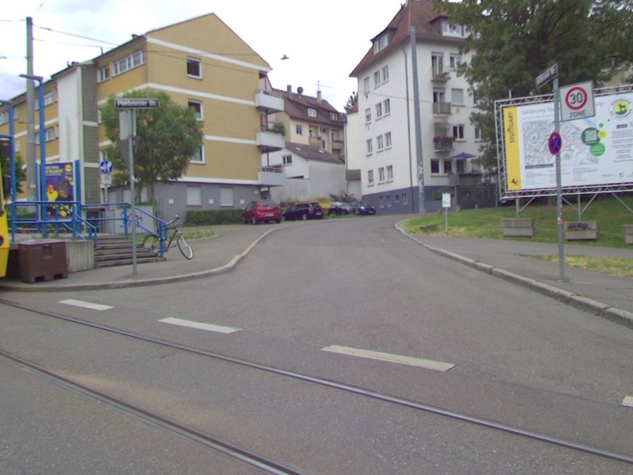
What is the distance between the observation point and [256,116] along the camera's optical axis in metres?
40.4

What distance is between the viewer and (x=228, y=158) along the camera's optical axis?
3841 centimetres

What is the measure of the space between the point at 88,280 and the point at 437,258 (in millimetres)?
8870

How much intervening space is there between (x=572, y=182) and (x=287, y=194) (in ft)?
117

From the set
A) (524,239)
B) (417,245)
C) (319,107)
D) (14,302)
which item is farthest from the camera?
(319,107)

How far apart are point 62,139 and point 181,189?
9785mm

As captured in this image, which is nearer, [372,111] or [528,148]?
[528,148]

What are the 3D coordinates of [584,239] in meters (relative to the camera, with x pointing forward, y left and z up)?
(19.12, -9.26, -0.05)

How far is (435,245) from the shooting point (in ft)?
59.7

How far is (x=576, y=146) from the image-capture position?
19.5 meters

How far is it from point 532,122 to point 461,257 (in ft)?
28.4

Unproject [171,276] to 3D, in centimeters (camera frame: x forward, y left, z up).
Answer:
(1202, 308, -79)

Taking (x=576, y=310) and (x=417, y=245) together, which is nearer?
(x=576, y=310)

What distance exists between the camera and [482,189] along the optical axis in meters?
44.1

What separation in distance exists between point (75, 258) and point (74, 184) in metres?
5.16

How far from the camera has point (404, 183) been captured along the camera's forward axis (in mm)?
46444

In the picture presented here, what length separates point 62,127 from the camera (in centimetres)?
3832

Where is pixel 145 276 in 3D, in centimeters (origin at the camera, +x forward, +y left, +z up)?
(1208, 367, -81)

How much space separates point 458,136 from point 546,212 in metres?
22.4

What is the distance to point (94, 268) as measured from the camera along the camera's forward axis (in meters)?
13.6

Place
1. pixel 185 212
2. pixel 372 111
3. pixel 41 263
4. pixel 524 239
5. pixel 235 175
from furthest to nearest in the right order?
pixel 372 111
pixel 235 175
pixel 185 212
pixel 524 239
pixel 41 263

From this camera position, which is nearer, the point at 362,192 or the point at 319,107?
the point at 362,192

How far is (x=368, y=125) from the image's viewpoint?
52.3 metres
